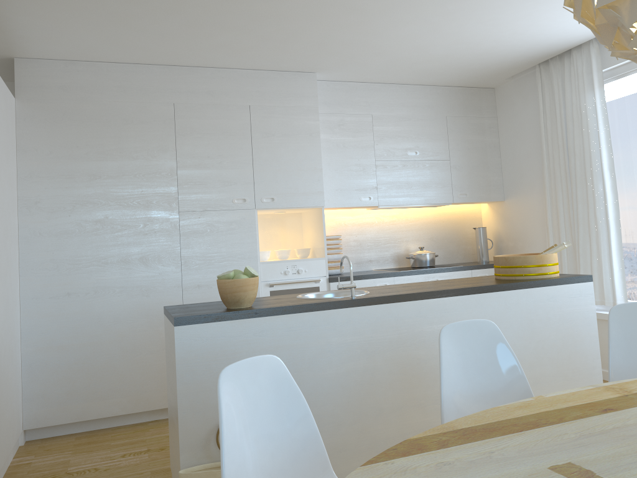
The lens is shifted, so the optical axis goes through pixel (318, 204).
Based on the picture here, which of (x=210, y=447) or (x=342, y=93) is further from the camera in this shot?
(x=342, y=93)

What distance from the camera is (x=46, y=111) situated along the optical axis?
3.98m

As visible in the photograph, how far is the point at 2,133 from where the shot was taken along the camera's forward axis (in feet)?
11.3

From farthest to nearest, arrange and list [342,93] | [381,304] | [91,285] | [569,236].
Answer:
1. [342,93]
2. [569,236]
3. [91,285]
4. [381,304]

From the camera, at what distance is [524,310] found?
306 centimetres

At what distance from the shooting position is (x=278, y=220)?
5102mm

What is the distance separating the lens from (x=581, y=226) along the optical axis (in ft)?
14.7

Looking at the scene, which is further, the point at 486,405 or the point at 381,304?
the point at 381,304

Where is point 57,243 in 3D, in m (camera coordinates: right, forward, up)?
(-1.86, 3.93, -0.28)

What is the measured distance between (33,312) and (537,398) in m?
3.43

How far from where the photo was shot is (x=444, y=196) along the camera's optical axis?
5285mm

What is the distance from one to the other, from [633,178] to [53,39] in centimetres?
432

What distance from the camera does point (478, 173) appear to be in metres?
5.44

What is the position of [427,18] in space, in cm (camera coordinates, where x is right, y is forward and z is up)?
(73, 371, 125)

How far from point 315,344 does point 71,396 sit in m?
2.22

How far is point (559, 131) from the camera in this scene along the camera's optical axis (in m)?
4.71

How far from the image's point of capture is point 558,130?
15.5ft

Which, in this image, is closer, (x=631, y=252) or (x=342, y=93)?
(x=631, y=252)

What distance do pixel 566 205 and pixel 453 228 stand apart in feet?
4.26

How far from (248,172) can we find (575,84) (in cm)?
278

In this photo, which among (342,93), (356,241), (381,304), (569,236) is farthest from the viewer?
(356,241)

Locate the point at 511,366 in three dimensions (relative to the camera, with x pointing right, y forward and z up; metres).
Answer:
(0.74, 2.11, -0.62)

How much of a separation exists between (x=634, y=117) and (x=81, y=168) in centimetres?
418
